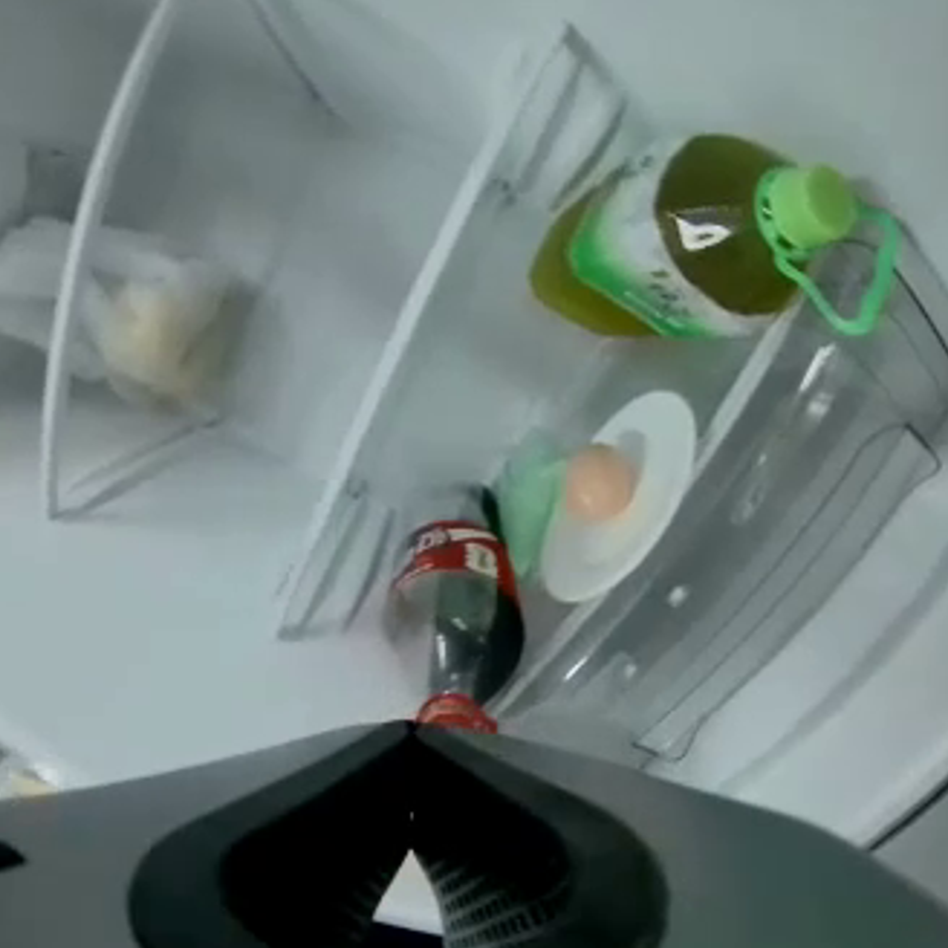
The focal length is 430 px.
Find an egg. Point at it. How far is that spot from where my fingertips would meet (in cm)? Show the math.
Where the fingertips would meet: pixel (398, 722), depth ≈ 10.7 cm
Egg: pixel (596, 487), depth ≈ 26.1 cm
Forward = object depth - fingertip depth = 26.1 - 10.7 = 15.4 cm
Right of the fingertips ≈ 11.4 cm
Down from the fingertips ≈ -7.2 cm
Straight-line distance = sqrt(forward^2 + right^2 + down^2) = sqrt(15.4^2 + 11.4^2 + (-7.2)^2) = 20.5 cm
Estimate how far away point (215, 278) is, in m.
0.36
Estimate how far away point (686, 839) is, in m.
0.05
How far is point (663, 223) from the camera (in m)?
0.17
